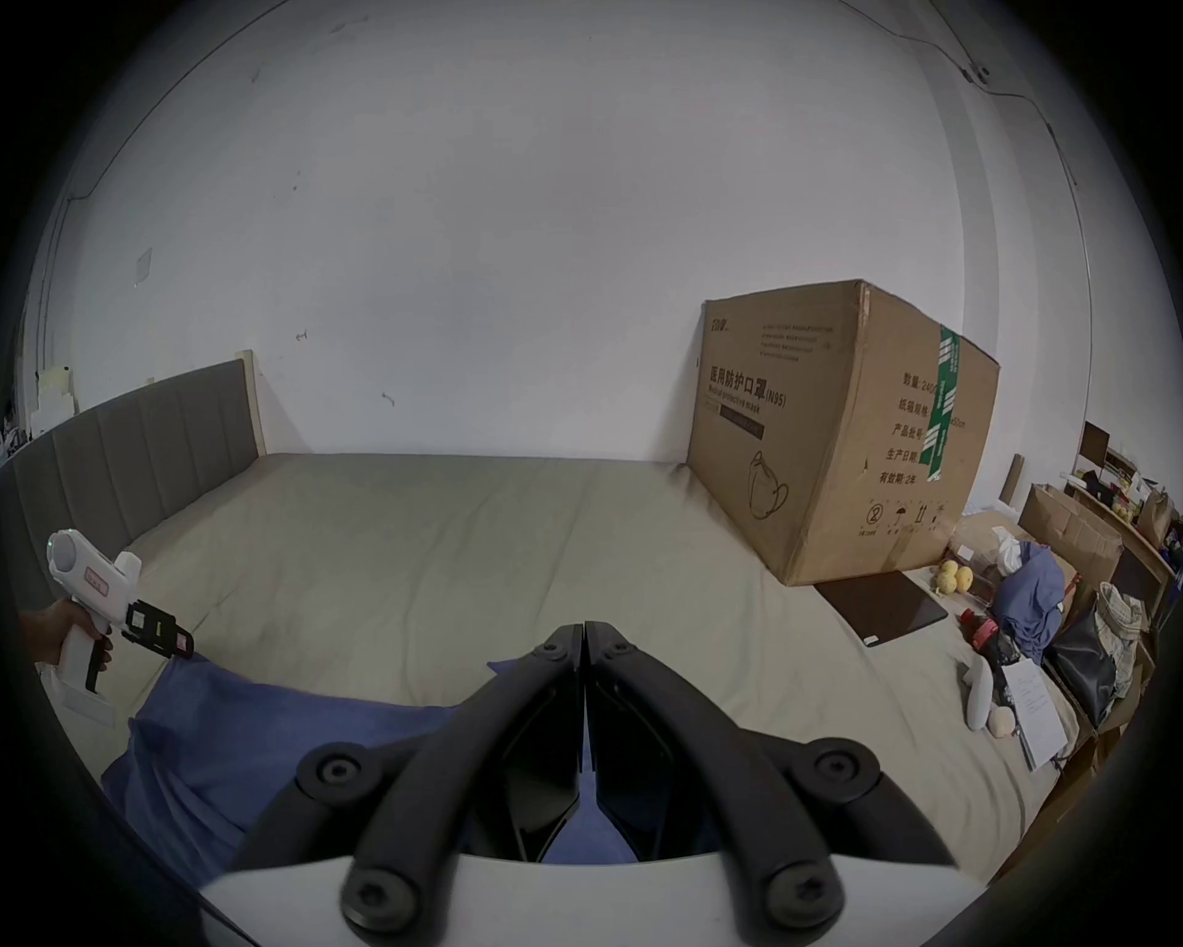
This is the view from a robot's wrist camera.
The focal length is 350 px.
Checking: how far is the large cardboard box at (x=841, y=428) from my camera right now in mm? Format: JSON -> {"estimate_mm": 417}
